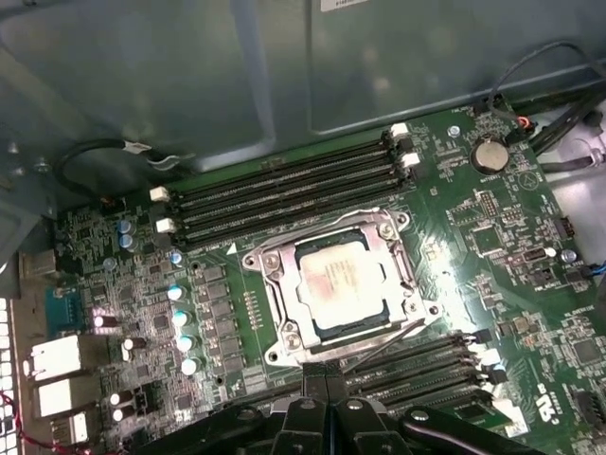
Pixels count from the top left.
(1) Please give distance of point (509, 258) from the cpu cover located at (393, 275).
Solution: 7.2 cm
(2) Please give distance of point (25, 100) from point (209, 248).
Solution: 11.4 cm
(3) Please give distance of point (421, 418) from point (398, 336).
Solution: 10.8 cm
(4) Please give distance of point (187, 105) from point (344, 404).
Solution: 14.7 cm
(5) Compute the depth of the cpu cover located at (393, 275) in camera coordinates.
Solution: 21.3 cm
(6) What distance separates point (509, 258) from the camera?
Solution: 22.0 cm
